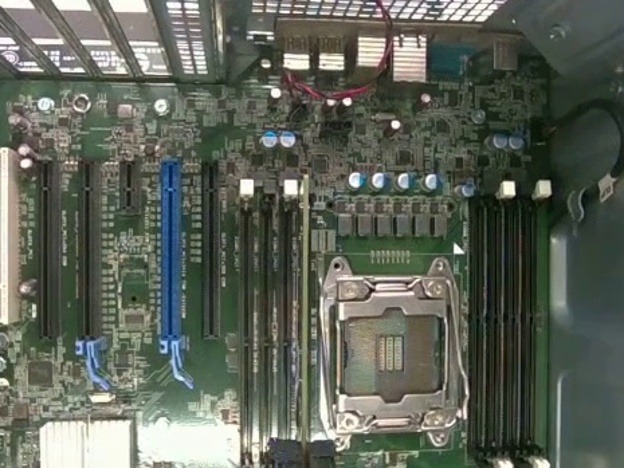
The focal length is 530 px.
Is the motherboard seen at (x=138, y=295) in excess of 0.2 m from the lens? Yes
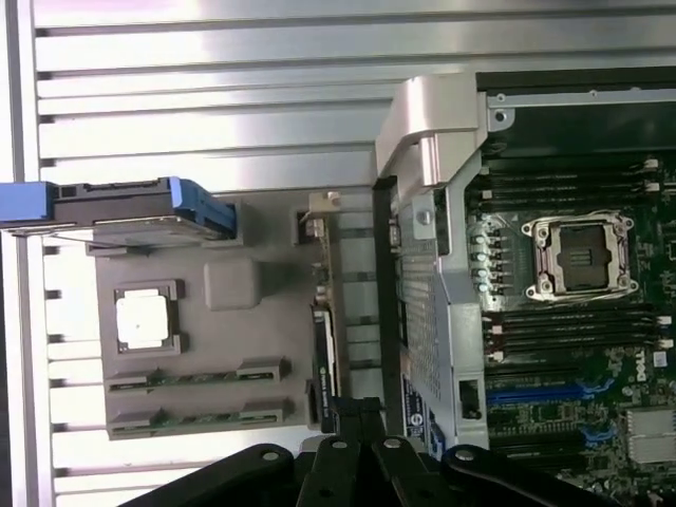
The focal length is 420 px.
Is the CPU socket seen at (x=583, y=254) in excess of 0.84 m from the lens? No
